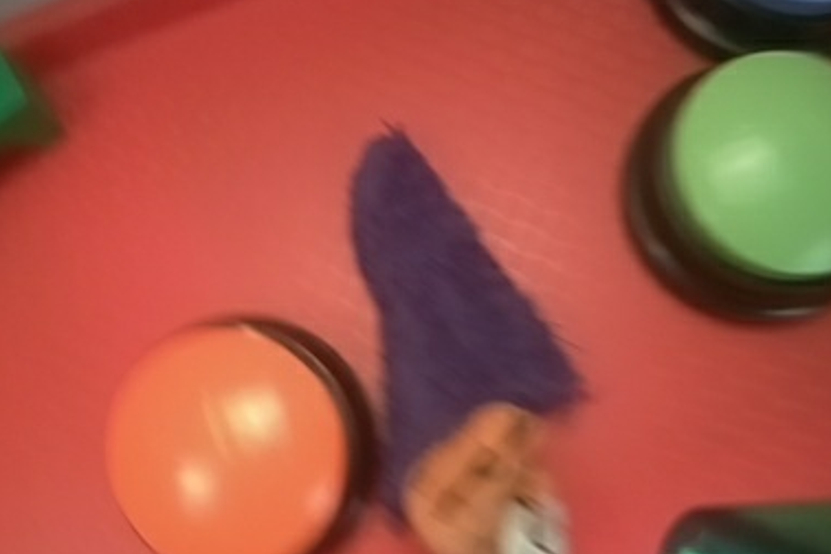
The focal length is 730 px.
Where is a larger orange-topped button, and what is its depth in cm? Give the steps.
Location: (231, 427)
Edge pixels: (108, 451), (357, 451)
Apparent size = 357 − 108 = 249 px
Physical size ≈ 7.6 cm
Depth = focal length × physical size ÷ apparent size = 730 × 7.6 ÷ 249 = 22.3 cm
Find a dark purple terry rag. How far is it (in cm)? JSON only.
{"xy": [467, 344], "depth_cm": 23.2}
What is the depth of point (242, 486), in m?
0.213
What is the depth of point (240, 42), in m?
0.271
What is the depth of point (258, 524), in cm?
21.3
